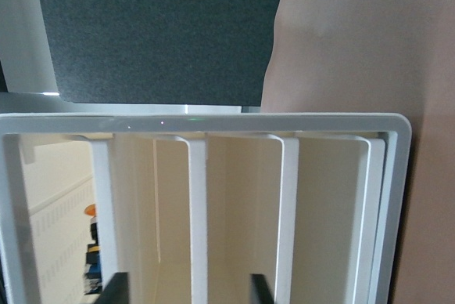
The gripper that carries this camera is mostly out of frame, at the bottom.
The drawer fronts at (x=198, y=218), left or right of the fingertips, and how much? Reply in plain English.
That's 0.004m right.
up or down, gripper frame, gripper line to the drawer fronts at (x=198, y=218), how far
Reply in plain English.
Roughly 0.031m up.
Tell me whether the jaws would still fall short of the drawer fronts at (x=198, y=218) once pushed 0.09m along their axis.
no
